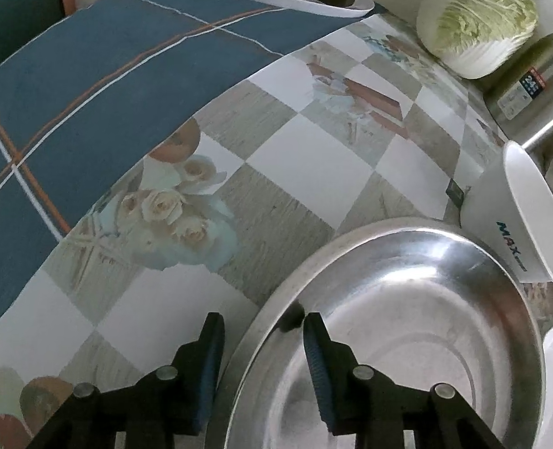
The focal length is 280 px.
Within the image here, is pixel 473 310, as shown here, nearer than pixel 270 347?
No

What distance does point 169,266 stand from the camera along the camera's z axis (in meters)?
0.129

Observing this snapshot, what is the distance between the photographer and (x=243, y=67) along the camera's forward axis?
200mm

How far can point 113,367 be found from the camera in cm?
10.3

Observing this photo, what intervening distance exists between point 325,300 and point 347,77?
0.202 meters

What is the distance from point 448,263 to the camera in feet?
0.482

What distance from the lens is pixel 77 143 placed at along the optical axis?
14.3 cm

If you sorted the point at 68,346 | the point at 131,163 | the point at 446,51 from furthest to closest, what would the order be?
the point at 446,51 > the point at 131,163 > the point at 68,346

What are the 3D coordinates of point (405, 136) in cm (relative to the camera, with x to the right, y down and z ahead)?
(11.0, -7.7, 21.4)

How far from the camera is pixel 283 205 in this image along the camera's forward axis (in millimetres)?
157

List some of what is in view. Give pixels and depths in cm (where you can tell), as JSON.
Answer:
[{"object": "cabbage", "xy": [477, 18]}, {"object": "large round steel plate", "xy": [399, 346], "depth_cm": 13.6}, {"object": "blue cloth", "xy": [57, 117], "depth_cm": 14.7}, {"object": "steel jug", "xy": [545, 81]}]

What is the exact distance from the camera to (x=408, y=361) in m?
0.133

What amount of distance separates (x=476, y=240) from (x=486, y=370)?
0.096 metres

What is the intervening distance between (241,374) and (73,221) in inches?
4.71

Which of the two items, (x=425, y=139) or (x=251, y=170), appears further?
(x=425, y=139)

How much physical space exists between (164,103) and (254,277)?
0.435 feet

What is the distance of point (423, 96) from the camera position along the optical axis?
25.5 cm

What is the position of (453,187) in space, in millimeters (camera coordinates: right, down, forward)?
(154, -35, 207)
